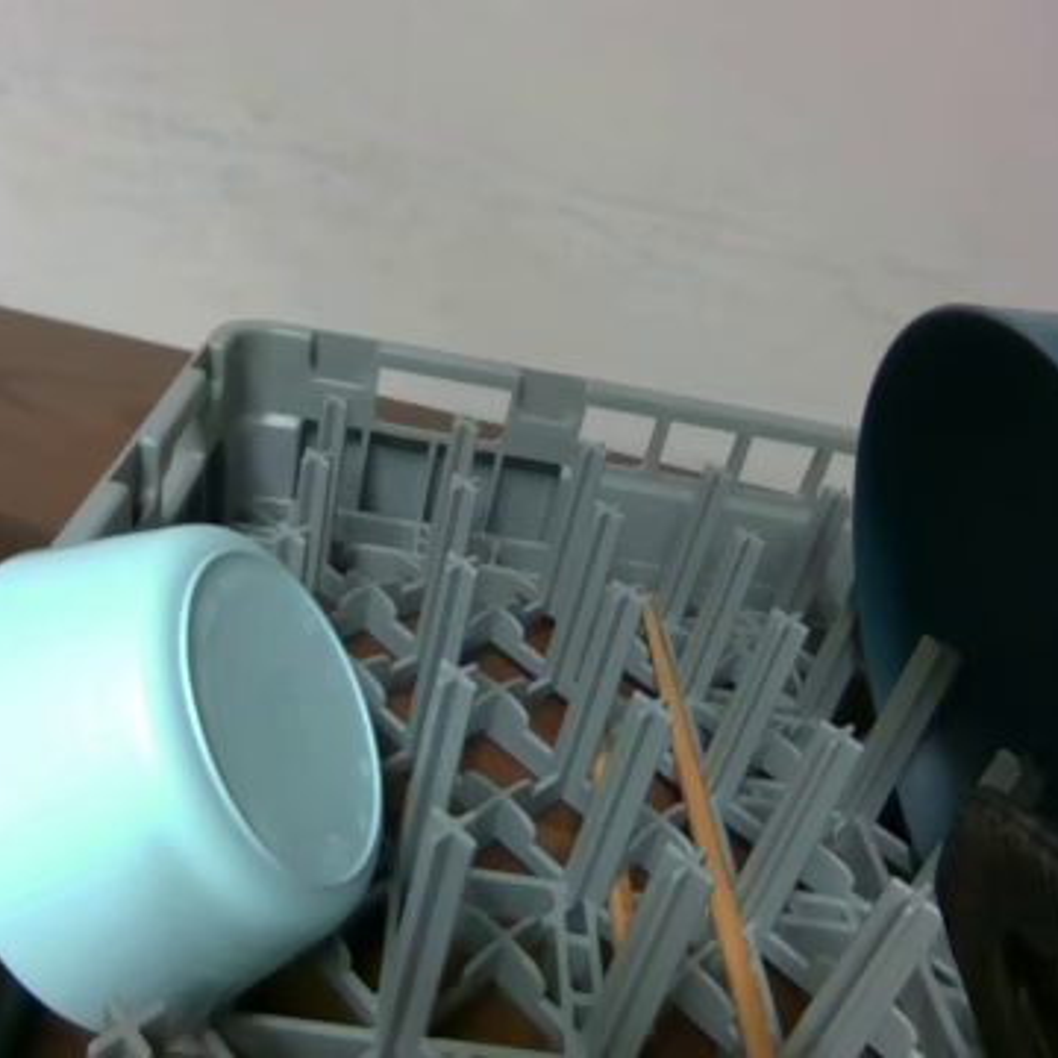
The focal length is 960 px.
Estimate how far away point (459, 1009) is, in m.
0.26
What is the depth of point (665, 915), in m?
0.21
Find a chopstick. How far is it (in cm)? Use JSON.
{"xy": [742, 980], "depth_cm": 26.7}
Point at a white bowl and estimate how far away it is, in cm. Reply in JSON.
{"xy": [154, 759], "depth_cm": 18.0}
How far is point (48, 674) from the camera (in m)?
0.19
